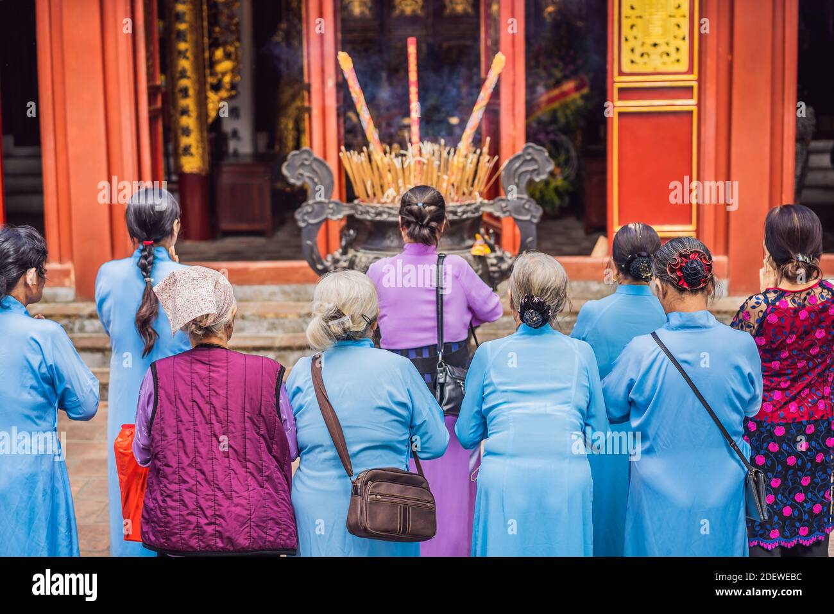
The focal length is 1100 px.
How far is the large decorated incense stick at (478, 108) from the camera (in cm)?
437.5
